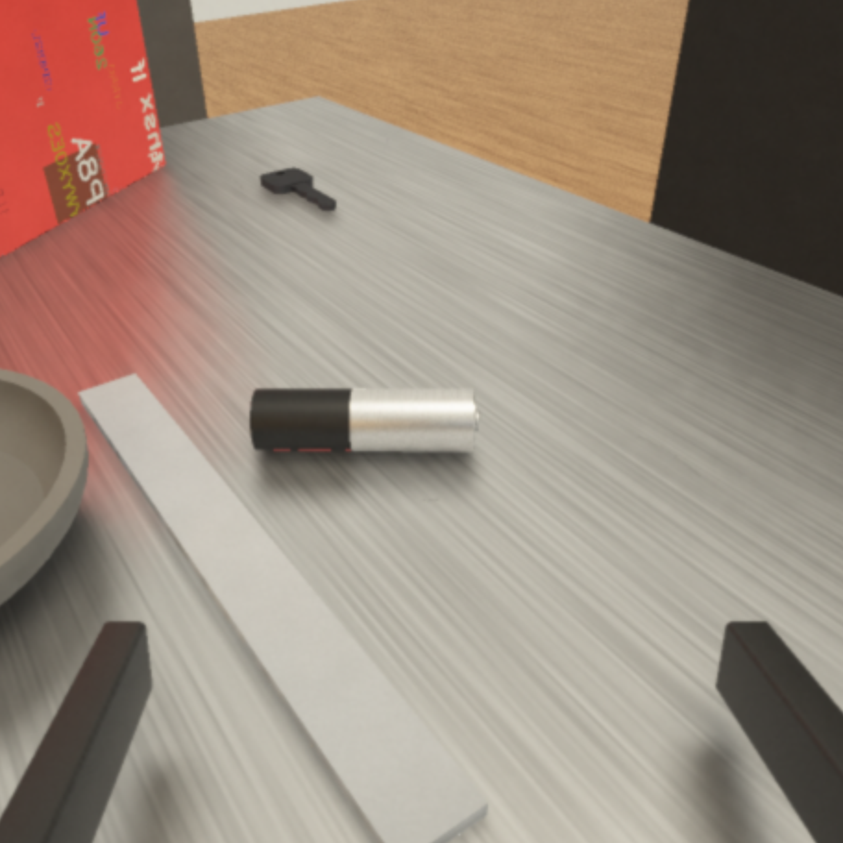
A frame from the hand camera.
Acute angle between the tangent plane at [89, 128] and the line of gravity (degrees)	0
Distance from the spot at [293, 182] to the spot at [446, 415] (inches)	7
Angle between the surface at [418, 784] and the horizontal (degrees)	0
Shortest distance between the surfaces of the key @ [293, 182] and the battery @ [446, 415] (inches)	6
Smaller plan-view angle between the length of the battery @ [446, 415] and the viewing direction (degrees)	90
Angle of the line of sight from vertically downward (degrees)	55
